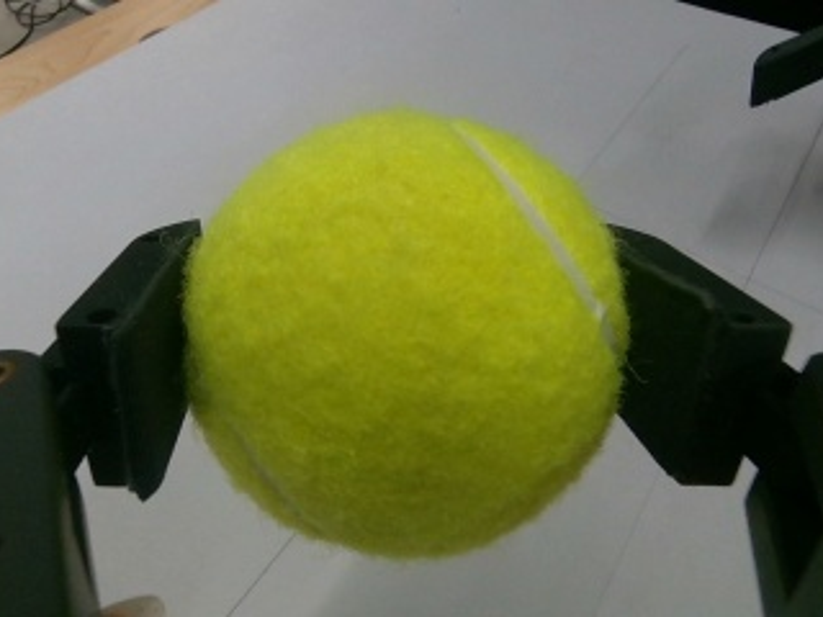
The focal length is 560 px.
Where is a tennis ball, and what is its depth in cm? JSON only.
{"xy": [405, 314], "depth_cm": 7.0}
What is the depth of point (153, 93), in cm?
34.8
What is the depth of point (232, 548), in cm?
18.6
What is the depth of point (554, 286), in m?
0.07
